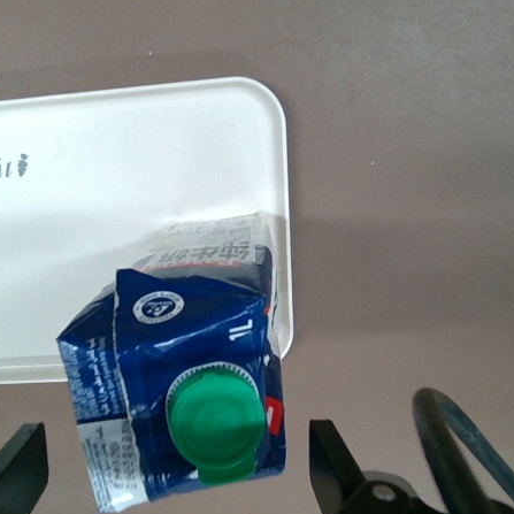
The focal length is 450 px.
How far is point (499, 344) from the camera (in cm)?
34.4
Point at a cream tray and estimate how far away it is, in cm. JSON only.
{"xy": [67, 217], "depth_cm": 33.5}
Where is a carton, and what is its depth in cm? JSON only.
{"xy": [170, 334], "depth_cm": 13.9}
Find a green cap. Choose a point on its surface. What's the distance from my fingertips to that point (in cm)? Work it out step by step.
Where the fingertips would meet: pixel (178, 428), depth ≈ 16.4 cm
Green cap: pixel (215, 423), depth ≈ 13.6 cm
Ahead = object depth − fingertip depth = 13.6 − 16.4 = -2.8 cm
Right of the fingertips ≈ 1.3 cm
Down from the fingertips ≈ -1.2 cm
Distance = √(ahead² + right² + down²) = √((-2.8)² + 1.3² + (-1.2)²) = 3.3 cm
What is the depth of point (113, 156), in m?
0.320
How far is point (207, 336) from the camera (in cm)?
14.0
